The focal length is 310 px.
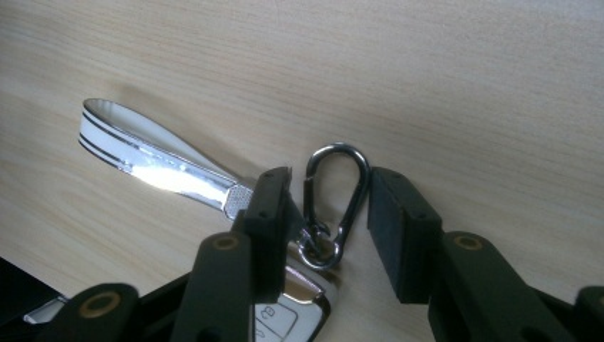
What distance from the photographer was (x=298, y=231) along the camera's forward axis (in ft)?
0.33

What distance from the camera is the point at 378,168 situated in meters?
0.11

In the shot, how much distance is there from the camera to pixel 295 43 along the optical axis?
0.11 metres

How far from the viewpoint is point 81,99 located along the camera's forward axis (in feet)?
0.49

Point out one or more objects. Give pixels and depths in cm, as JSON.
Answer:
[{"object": "carabiner", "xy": [338, 193], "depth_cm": 11.6}]

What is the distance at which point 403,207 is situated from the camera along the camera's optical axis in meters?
0.07

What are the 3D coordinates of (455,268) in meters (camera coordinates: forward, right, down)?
(0.061, 0.030, 0.019)

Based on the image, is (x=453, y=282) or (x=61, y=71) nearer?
(x=453, y=282)

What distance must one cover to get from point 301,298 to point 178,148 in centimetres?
7.3

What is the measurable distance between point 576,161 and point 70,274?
0.25 meters

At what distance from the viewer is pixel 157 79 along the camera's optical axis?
0.431 ft

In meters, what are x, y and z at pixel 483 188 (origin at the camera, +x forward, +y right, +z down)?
(0.099, 0.059, 0.006)

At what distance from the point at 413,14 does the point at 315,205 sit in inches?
2.75

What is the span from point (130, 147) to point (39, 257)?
0.15 m

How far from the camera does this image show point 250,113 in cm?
12.1

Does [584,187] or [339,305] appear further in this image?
[339,305]

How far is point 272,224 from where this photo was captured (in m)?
0.07

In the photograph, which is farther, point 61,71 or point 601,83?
point 61,71
